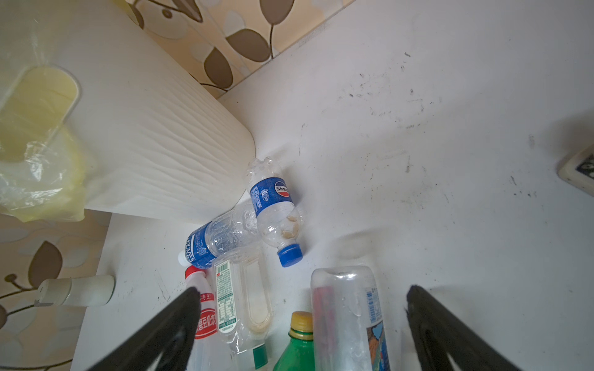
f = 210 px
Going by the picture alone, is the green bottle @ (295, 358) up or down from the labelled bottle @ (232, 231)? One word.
down
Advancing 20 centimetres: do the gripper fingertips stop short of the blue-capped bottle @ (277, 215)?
no
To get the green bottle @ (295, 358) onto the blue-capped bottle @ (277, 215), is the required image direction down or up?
up
